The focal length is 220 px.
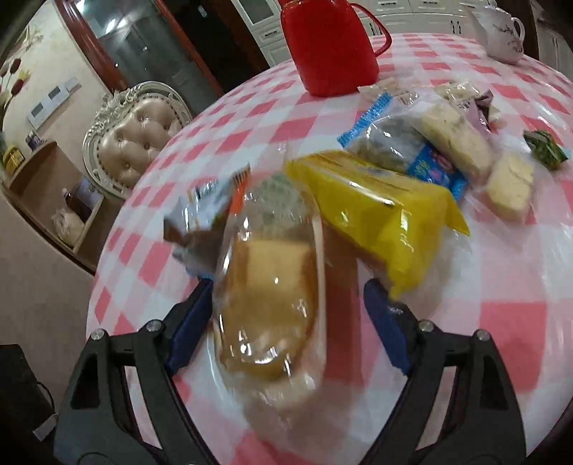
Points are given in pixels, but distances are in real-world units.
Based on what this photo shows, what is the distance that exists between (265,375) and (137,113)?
1.070 metres

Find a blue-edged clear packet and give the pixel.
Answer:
(394, 142)

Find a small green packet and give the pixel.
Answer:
(544, 150)

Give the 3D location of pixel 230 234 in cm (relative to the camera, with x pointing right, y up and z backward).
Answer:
(-2.8, -0.5, -10.2)

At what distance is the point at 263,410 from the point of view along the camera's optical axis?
0.096 metres

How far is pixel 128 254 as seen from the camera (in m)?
0.278

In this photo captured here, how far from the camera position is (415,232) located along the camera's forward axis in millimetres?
82

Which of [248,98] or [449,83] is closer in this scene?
[449,83]

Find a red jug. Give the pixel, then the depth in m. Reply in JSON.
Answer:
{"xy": [330, 47], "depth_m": 0.234}

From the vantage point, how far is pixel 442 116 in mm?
113

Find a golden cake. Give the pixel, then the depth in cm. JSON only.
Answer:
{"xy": [271, 297], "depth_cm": 8.5}

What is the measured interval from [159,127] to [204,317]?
0.995m

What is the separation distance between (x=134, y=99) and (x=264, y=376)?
44.76 inches

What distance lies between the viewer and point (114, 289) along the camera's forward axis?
24.4 cm

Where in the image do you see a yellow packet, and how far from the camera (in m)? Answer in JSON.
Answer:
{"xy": [387, 214], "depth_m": 0.089}

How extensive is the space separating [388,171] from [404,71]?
31.8 centimetres

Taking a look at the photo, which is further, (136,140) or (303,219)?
(136,140)

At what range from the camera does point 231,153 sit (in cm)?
30.5

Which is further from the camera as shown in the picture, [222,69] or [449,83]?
[222,69]

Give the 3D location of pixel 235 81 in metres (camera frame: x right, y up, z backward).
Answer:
(-0.559, 1.465, -1.880)

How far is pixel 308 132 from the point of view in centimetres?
25.3

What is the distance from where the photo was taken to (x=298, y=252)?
0.094 metres

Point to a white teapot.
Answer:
(501, 32)
